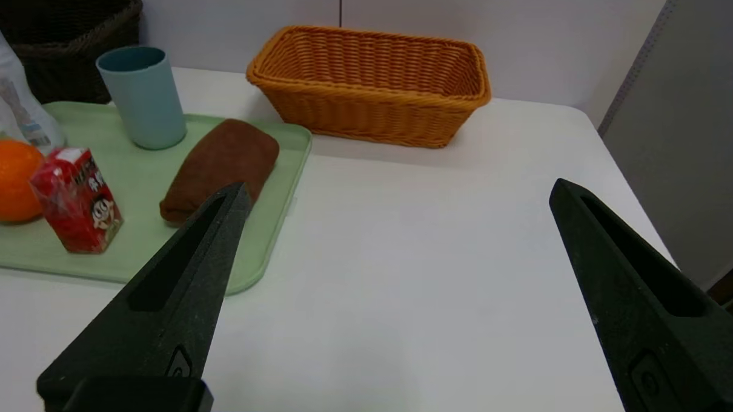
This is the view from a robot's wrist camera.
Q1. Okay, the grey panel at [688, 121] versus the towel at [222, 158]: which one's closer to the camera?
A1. the towel

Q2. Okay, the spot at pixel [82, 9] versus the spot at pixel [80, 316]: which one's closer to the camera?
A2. the spot at pixel [80, 316]

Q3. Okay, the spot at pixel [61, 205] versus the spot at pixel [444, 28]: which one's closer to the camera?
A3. the spot at pixel [61, 205]

